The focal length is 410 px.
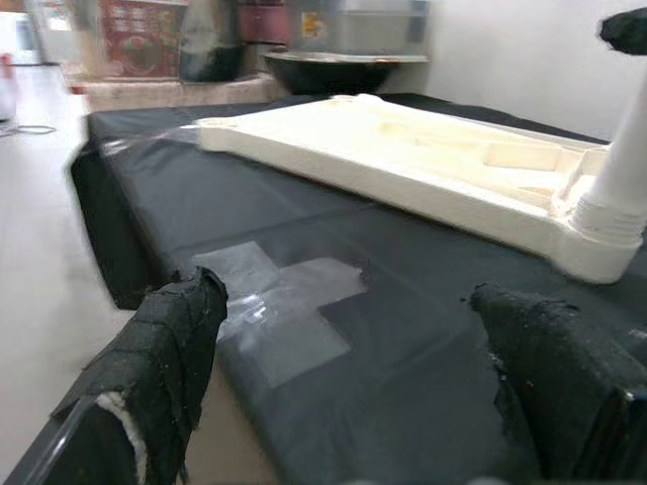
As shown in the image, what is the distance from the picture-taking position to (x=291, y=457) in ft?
0.616

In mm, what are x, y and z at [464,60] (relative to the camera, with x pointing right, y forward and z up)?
(318, 935, 410)

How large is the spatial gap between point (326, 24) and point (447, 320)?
32.67 inches

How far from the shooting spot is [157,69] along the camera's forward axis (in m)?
1.030

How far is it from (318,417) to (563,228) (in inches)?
9.62

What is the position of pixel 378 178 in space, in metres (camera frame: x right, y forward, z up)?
(0.056, 0.434, 0.064)

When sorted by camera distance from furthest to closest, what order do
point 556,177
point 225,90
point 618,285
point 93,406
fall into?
point 225,90 → point 556,177 → point 618,285 → point 93,406

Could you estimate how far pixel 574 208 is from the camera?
1.043 feet

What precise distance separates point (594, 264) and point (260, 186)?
0.331m

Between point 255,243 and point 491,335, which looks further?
point 255,243

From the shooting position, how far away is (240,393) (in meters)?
0.219

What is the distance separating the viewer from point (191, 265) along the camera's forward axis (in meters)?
0.323

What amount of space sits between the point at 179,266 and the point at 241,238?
6.1 cm

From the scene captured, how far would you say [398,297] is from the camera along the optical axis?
0.299 metres

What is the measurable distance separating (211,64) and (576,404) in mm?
1174

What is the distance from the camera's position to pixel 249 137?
535mm

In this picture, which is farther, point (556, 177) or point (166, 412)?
point (556, 177)

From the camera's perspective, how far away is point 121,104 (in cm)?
100.0

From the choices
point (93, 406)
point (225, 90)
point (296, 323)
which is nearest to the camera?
point (93, 406)

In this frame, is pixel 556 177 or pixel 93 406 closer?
pixel 93 406

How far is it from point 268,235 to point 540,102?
28.47 inches

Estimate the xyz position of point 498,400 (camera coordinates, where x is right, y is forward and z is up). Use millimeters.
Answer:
(38, 88, -35)

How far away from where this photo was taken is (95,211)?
803 millimetres
